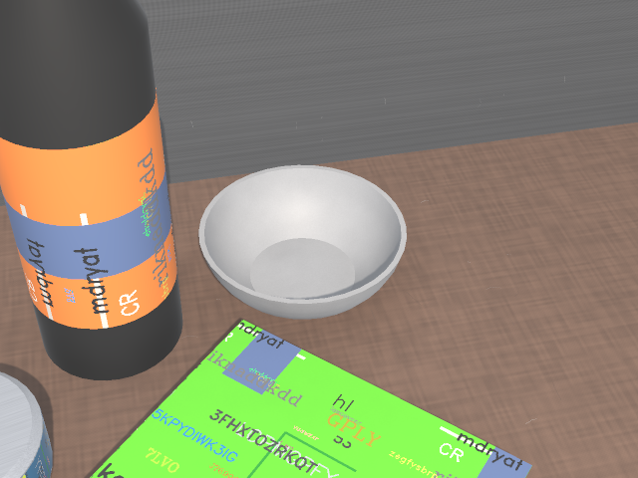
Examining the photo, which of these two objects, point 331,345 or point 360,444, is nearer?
point 360,444

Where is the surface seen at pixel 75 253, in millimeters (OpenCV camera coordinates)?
(-111, 7, 433)

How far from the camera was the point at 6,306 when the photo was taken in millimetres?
533

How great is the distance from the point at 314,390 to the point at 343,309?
0.059 meters

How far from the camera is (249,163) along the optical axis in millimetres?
896

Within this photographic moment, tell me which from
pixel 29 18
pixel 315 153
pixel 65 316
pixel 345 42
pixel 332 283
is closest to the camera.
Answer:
pixel 29 18

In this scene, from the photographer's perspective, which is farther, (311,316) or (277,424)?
(311,316)

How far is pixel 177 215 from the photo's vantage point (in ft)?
1.944

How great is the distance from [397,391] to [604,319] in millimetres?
131

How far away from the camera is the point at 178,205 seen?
60.0 centimetres

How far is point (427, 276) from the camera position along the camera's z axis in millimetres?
556

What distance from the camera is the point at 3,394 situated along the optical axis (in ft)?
1.454

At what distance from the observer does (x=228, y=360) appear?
0.469 meters

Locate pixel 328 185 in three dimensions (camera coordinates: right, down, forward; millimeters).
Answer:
(6, -32, 570)

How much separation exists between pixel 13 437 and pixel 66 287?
2.85 inches

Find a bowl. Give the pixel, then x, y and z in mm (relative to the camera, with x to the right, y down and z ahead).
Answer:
(302, 240), at (-10, 1, 571)

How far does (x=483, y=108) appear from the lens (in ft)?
3.007

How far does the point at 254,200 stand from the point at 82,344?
0.466 feet
